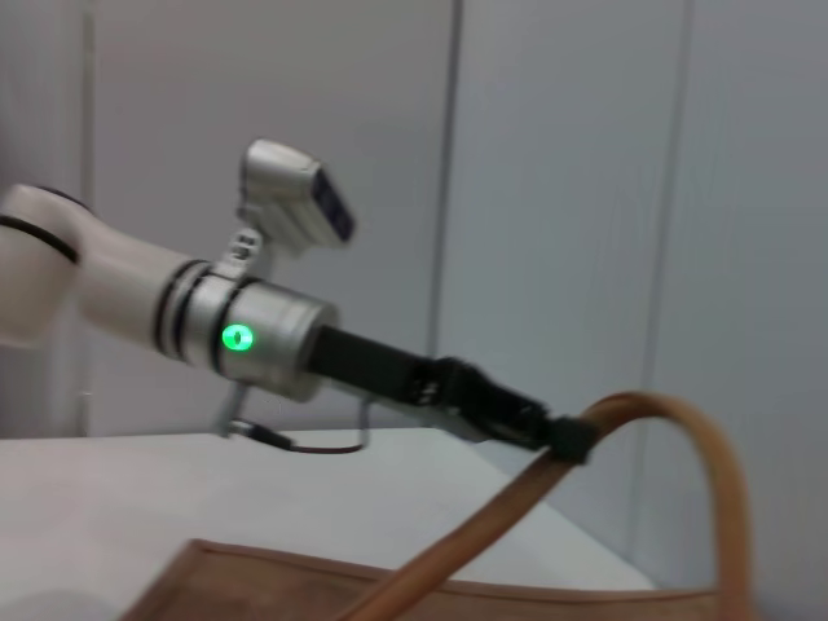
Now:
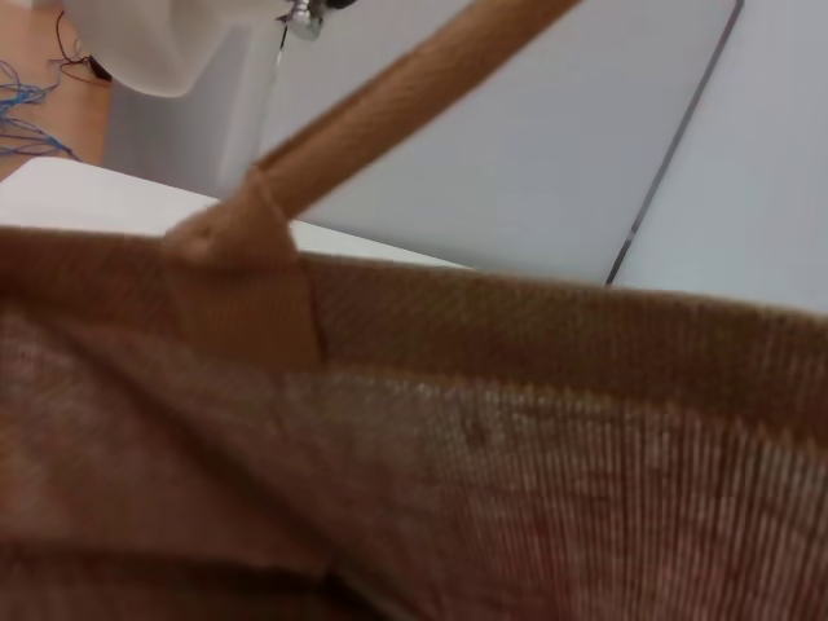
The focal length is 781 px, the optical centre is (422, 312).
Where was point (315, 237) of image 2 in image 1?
[137, 440]
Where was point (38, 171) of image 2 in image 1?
out of view
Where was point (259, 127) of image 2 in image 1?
[60, 358]
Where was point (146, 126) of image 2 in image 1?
out of view
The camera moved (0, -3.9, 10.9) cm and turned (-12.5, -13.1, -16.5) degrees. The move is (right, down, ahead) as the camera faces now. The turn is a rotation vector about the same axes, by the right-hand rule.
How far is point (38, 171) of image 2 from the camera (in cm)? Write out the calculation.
Match in image 1: out of view, so can't triangulate
Depth ≈ 65.4 cm
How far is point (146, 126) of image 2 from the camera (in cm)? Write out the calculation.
Match in image 1: out of view, so can't triangulate
Depth ≈ 90.2 cm
